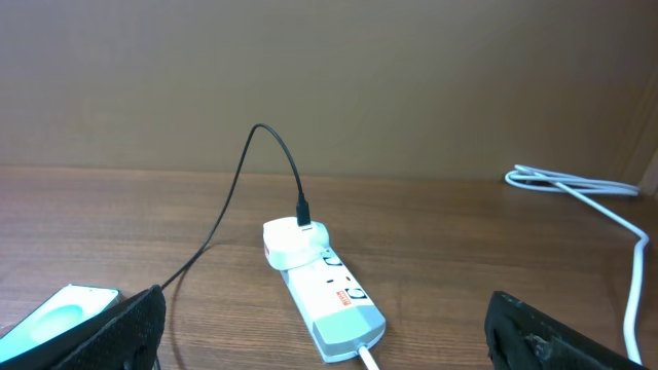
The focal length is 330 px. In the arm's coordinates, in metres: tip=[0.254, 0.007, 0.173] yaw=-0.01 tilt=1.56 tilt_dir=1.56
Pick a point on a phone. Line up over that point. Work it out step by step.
Phone: at (78, 302)
Going straight down, the gripper lands: below the picture
Error right in the picture ≈ -0.243 m
Error up in the picture ≈ 0.174 m
Picture right, in the arm's axes = (cos(yaw), sin(yaw)) = (cos(-0.01), sin(-0.01)) = (1.000, -0.010)
Picture up, in the arm's axes = (-sin(yaw), cos(yaw)) = (0.010, 1.000)
Move = error right * picture right + error up * picture up = -0.243 * (1.000, -0.010) + 0.174 * (0.010, 1.000) = (-0.241, 0.176) m
New position = tip + move = (0.254, 0.007) + (-0.241, 0.176) = (0.013, 0.183) m
Length of the move = sqrt((-0.241)^2 + 0.176^2) = 0.298 m
Lined up already (within 0.02 m)? 0.298 >= 0.02, so no
